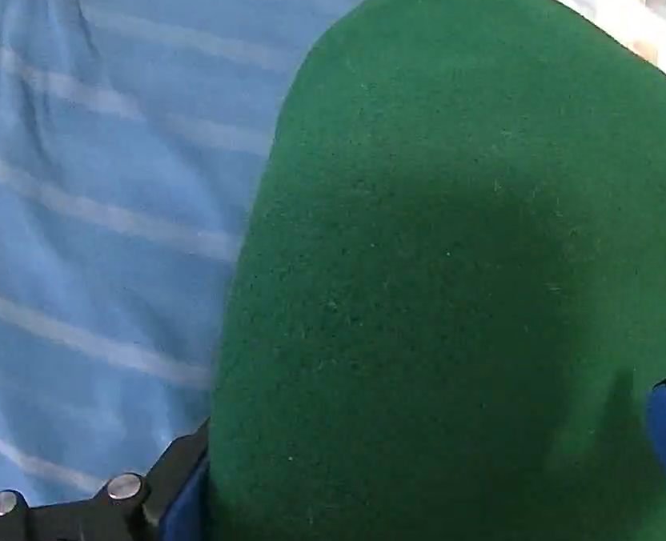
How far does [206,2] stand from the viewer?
0.886 feet

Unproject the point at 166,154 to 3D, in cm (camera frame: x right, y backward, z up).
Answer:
(-9.0, -24.3, 5.8)

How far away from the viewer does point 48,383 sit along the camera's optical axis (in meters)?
0.201

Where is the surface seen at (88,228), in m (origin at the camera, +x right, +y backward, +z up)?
(-0.125, -0.225, 0.018)

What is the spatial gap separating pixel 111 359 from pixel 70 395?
0.029 m

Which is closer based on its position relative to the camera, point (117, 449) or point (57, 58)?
point (117, 449)

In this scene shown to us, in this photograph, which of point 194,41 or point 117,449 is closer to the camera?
point 117,449

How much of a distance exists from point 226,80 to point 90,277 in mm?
129

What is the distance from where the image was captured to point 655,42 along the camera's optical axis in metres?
0.344

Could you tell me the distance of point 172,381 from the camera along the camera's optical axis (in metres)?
0.217

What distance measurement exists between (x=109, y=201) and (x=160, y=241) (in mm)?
36

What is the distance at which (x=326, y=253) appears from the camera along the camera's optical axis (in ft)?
0.345

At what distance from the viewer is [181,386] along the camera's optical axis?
217 mm

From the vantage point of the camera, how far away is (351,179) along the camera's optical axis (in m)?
0.110

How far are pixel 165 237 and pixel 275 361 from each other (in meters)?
0.156

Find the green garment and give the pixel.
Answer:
(486, 258)

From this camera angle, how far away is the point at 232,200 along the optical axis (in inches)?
9.68
